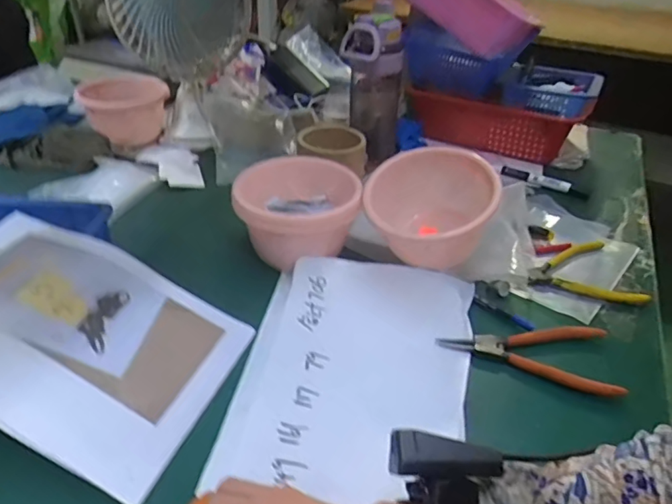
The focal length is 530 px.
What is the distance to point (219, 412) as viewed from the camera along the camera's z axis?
47.9 cm

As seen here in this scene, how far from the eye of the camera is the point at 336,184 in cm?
69.2

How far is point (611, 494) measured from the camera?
13.57 inches

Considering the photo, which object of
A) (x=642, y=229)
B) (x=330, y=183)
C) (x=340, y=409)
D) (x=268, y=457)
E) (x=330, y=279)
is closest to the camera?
(x=268, y=457)

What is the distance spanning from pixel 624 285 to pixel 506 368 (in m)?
0.237

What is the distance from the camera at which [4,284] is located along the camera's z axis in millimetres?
496

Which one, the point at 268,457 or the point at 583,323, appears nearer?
the point at 268,457

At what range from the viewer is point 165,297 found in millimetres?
547

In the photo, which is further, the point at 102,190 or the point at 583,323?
the point at 102,190

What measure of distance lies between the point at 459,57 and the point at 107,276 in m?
0.655

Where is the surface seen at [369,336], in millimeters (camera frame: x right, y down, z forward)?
(36, 89, 559)

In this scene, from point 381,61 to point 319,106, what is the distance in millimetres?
190

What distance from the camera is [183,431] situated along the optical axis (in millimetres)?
458

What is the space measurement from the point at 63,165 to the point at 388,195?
547 millimetres

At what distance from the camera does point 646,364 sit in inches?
21.00

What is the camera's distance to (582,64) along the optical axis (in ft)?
6.731

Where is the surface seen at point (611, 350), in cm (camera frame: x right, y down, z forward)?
(28.5, 10.2, 54.8)

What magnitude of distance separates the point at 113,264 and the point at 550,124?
73.2 centimetres

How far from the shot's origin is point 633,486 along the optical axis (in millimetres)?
344

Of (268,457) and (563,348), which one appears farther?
(563,348)

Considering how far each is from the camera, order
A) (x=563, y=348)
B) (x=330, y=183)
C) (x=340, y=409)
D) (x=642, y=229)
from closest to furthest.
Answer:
(x=340, y=409)
(x=563, y=348)
(x=330, y=183)
(x=642, y=229)

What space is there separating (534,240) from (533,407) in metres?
0.279

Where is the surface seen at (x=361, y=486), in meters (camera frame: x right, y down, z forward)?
(0.021, 0.188, 0.424)
